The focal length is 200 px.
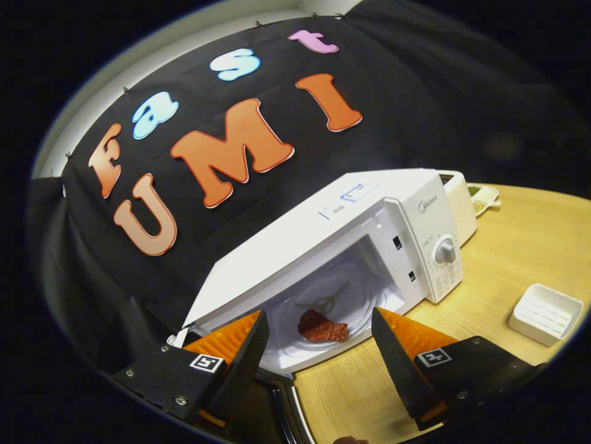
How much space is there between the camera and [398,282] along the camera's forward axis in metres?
0.246

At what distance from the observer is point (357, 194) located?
0.903ft

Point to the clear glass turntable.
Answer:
(325,308)

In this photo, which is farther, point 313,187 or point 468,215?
point 313,187

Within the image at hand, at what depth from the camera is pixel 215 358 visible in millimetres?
66

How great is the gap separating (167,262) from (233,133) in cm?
59.6

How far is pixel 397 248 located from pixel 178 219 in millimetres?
685

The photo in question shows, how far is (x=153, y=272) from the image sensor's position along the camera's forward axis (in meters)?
0.673

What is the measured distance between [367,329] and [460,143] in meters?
0.975

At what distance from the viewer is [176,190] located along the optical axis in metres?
0.610

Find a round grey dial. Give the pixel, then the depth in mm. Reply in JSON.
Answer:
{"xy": [445, 251], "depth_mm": 206}

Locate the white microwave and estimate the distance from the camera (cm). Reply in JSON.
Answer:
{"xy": [340, 234], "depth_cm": 20.6}

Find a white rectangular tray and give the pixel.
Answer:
[545, 313]

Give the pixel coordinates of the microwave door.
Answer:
(279, 404)

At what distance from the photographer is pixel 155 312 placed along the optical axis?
2.272 ft

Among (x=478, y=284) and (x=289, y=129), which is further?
(x=289, y=129)

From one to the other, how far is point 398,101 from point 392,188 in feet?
2.362

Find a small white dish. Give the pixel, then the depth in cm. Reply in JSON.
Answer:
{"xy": [483, 198], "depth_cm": 36.5}

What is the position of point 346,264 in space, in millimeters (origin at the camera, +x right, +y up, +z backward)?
(120, -114, -455)

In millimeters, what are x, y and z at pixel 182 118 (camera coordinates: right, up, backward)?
(-419, 427, -550)

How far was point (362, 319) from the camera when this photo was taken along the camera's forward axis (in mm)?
295

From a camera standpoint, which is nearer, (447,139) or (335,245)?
(335,245)

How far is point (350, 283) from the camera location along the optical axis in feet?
1.306
